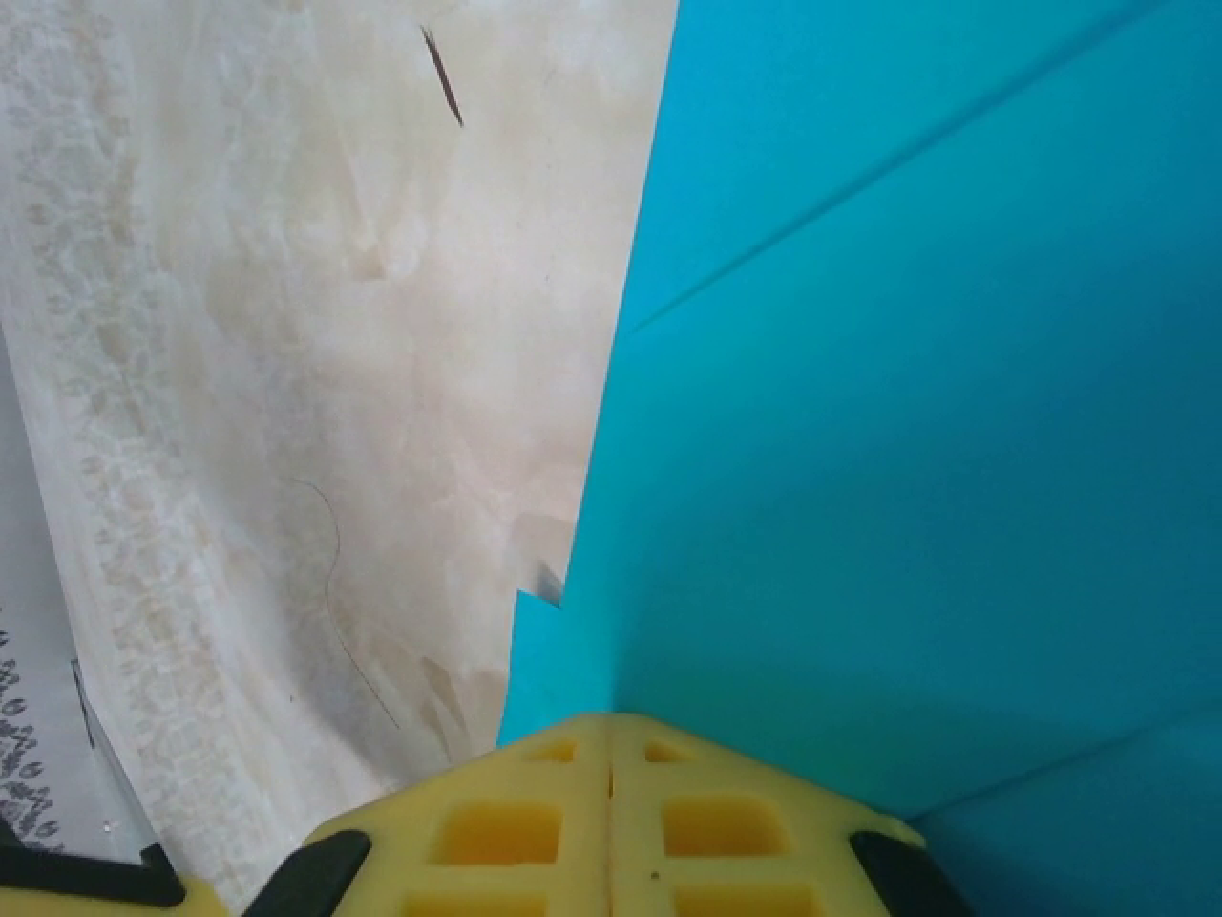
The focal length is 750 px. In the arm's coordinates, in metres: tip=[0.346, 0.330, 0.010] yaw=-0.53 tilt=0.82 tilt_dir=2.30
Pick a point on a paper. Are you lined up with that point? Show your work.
Paper: at (917, 384)
Spot straight below the gripper: (627, 743)
Error right in the picture ≈ 0.034 m
Error up in the picture ≈ 0.049 m
Picture right, in the arm's axes = (cos(yaw), sin(yaw)) = (cos(-0.53), sin(-0.53)) = (0.863, -0.506)
Picture up, in the arm's axes = (-sin(yaw), cos(yaw)) = (0.506, 0.863)
Move = error right × picture right + error up × picture up = 0.034 × (0.863, -0.506) + 0.049 × (0.506, 0.863) = (0.054, 0.025) m
Target = tip + move = (0.346, 0.330) + (0.054, 0.025) = (0.400, 0.355) m
Distance to move = √(0.054² + 0.025²) = 0.060 m
Lined up (within 0.02 m)? 0.060 ≥ 0.02, so no
